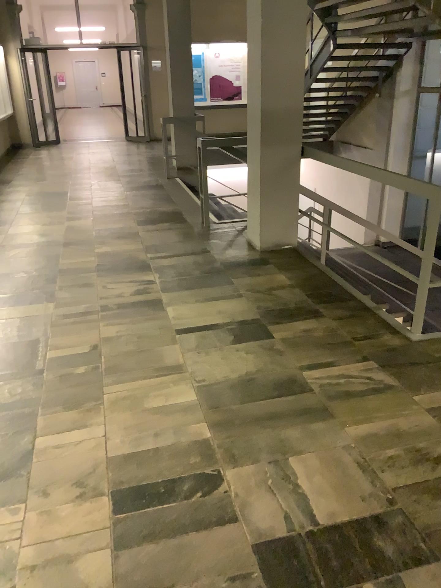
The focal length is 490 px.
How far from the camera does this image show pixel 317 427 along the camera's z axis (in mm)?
2199

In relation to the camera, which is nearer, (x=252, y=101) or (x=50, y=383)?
(x=50, y=383)

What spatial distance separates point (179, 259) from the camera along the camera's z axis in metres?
4.28

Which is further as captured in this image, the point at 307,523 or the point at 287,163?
the point at 287,163

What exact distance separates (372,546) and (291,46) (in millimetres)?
3591

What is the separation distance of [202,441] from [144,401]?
0.42 metres

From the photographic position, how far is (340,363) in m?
2.70

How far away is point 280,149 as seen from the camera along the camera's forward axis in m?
4.18

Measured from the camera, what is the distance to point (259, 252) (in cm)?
441

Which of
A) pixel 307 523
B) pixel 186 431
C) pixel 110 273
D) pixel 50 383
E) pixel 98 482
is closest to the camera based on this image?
pixel 307 523

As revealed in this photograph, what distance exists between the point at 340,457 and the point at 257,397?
534mm

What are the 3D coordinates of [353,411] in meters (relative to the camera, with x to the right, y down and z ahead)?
(0.63, 0.58, 2.30)

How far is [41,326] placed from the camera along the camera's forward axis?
10.4 ft

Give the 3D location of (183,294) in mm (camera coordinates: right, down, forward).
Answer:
(-264, 47, 3605)

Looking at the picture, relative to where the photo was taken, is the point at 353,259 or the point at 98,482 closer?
the point at 98,482

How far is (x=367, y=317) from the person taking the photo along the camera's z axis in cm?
318

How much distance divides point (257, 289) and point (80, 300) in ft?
4.24

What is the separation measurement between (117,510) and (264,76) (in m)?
3.34

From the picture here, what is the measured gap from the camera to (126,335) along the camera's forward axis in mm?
3045

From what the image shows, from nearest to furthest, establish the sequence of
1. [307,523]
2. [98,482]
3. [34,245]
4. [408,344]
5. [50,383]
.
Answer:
1. [307,523]
2. [98,482]
3. [50,383]
4. [408,344]
5. [34,245]

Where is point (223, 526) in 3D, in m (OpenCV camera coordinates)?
(0.01, 0.84, 1.72)

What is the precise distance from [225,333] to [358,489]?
4.50 ft

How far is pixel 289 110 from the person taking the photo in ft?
13.4
